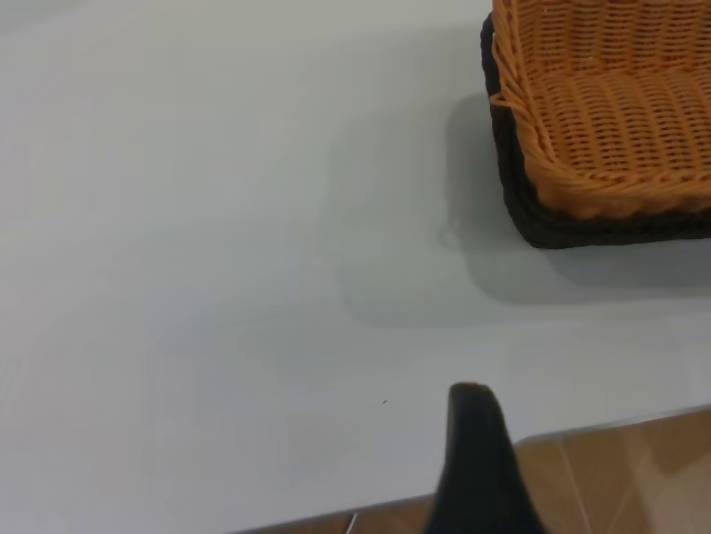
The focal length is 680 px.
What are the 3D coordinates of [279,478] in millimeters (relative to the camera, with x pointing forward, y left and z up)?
(452, 55, -135)

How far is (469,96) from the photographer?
59.9cm

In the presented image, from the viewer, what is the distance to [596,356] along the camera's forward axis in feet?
1.628

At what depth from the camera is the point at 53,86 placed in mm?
597

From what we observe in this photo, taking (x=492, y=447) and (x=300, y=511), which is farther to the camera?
(x=300, y=511)

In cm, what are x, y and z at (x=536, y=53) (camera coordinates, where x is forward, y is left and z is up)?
(55.8, -14.1, 18.0)

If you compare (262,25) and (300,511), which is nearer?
(300,511)

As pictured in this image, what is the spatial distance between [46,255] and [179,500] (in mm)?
216

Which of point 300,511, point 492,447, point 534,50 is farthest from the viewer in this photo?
point 534,50

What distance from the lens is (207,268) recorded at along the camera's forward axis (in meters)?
0.521

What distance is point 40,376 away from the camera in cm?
47.9

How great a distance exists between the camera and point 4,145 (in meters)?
0.567

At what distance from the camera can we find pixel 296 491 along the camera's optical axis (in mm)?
449

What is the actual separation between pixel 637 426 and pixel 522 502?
43.9 centimetres

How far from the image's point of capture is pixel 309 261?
1.724 ft

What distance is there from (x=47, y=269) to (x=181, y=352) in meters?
0.126

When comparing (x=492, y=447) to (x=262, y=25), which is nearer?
(x=492, y=447)

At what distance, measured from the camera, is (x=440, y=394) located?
1.577 feet

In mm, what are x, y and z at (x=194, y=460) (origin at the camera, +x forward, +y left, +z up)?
(456, 112, -123)

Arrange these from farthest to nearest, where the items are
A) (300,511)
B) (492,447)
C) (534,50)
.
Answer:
(534,50)
(300,511)
(492,447)

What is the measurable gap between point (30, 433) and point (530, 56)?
18.47 inches

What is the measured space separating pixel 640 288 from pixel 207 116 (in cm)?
37.9

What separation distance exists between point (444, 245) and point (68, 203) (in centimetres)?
30.0
